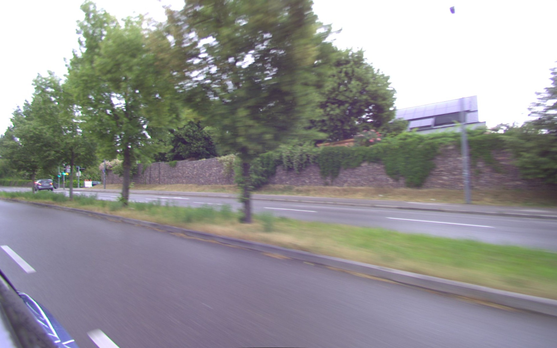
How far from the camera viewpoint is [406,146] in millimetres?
18803

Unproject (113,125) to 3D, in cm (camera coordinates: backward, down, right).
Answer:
(-1224, -196, -679)

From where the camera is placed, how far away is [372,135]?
21.1 meters

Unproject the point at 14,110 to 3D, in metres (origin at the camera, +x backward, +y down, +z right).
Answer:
(-22.26, -4.69, -19.93)

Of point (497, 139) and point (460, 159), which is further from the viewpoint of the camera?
point (460, 159)

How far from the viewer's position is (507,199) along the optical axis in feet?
47.7

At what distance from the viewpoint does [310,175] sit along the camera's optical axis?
23578mm

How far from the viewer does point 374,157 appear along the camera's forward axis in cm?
2005

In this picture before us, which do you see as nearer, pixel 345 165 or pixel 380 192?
pixel 380 192

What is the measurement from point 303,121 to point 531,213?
30.2ft

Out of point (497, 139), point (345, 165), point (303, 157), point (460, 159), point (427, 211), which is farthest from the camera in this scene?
point (303, 157)

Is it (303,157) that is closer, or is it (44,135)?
(44,135)

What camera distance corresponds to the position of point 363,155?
20654mm

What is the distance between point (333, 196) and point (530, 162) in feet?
35.1

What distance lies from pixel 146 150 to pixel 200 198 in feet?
32.2

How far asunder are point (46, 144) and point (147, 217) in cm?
1119

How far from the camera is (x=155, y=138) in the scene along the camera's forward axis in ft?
45.4

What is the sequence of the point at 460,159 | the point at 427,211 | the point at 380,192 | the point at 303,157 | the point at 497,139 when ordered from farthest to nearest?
1. the point at 303,157
2. the point at 380,192
3. the point at 460,159
4. the point at 497,139
5. the point at 427,211

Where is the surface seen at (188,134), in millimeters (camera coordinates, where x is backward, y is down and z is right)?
(-35869, -4672, -10659)

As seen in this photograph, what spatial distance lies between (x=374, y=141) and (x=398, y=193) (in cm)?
443

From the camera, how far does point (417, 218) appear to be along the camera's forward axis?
10.1 meters

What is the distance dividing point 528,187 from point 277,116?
48.8ft

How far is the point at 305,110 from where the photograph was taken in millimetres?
7216
